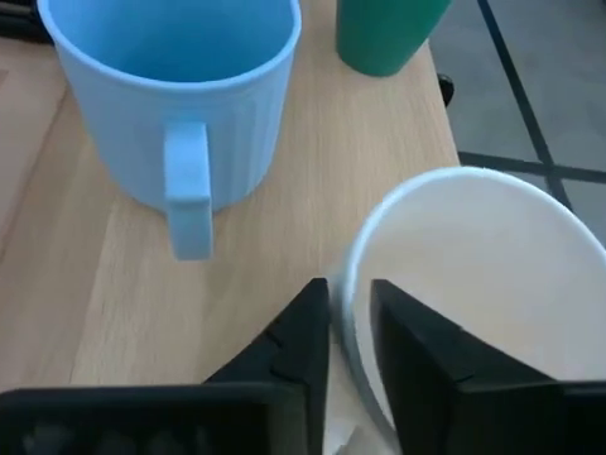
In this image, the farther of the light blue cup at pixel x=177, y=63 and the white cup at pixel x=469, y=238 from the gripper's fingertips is the light blue cup.
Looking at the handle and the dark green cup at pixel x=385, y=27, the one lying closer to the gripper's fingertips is the handle.
